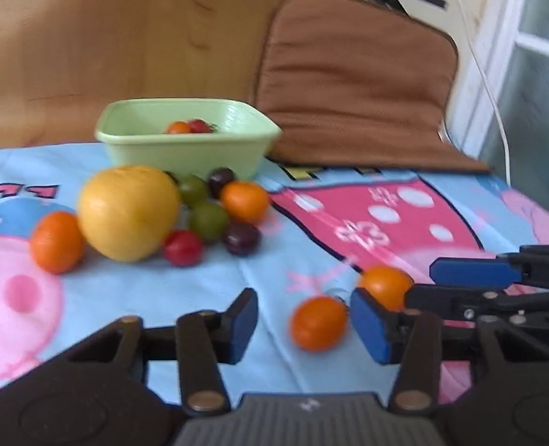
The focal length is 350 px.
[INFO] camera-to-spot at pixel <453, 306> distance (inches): 5.8
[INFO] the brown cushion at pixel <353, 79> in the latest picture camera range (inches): 19.5
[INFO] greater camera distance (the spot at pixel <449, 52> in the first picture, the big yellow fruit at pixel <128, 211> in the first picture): spot at pixel <449, 52> in the first picture
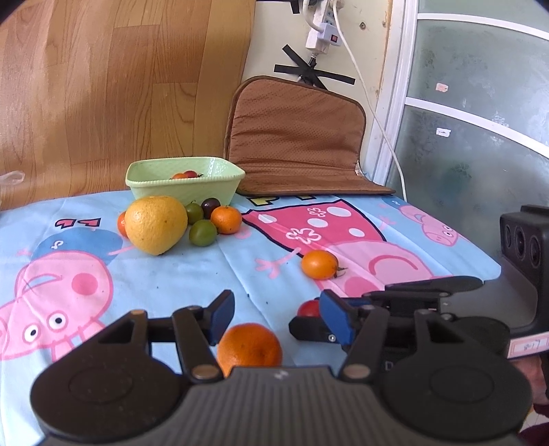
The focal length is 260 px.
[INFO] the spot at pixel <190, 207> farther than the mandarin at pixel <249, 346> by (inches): 6.5
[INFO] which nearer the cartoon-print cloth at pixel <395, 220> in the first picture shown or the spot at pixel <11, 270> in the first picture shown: spot at pixel <11, 270> in the first picture shown
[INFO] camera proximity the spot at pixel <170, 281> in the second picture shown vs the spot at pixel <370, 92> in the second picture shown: spot at pixel <170, 281> in the second picture shown
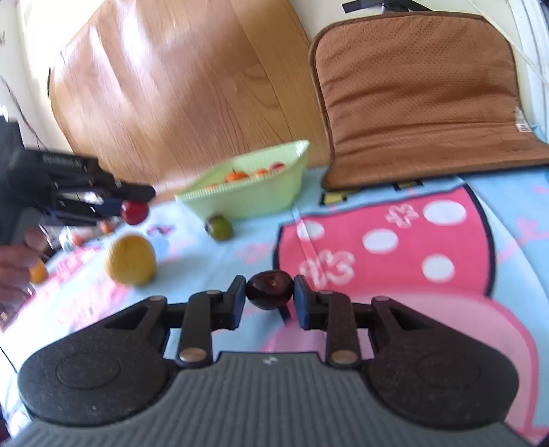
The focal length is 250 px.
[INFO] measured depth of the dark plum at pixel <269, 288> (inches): 5.0
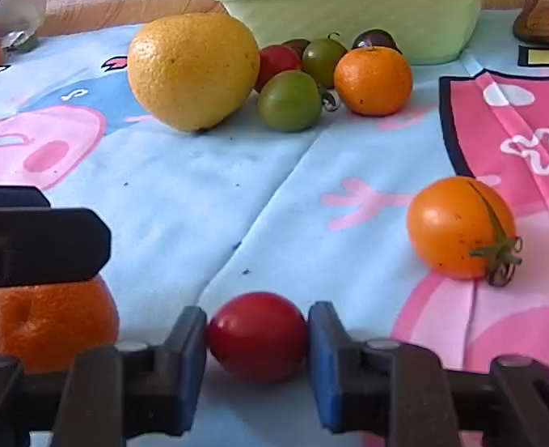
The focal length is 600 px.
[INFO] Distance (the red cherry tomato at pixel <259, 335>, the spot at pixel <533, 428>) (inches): 3.0
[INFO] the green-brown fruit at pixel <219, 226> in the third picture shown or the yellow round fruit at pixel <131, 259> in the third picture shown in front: yellow round fruit
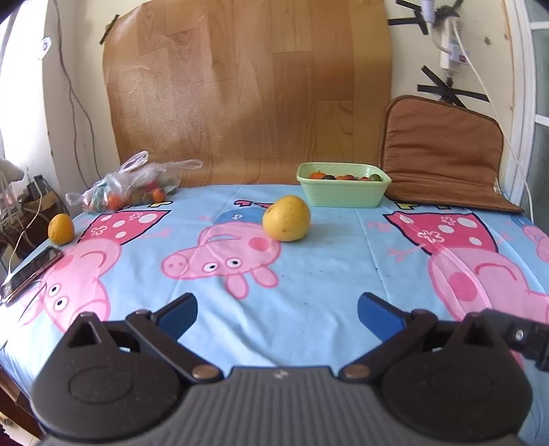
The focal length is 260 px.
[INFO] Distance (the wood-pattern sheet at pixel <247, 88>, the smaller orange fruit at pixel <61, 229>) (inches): 19.7
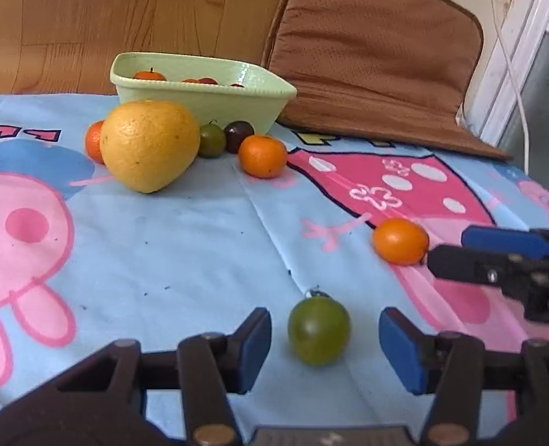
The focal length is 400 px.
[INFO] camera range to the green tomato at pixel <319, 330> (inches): 6.2
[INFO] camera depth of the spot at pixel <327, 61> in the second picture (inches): 19.8
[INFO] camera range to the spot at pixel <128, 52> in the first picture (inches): 15.4
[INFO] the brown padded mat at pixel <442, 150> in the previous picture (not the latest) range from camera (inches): 20.3
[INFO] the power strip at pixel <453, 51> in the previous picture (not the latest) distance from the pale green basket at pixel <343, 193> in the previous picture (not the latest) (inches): 17.0
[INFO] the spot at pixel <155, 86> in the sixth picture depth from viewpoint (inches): 11.4
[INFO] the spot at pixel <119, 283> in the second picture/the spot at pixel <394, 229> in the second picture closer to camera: spot at pixel <119, 283> in the second picture
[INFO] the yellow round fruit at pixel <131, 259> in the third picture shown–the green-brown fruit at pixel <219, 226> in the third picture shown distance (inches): 4.1
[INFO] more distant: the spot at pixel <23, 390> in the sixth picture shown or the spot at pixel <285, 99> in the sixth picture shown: spot at pixel <285, 99> in the sixth picture shown
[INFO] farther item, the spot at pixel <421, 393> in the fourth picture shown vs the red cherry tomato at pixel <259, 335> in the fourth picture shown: red cherry tomato at pixel <259, 335> in the fourth picture shown
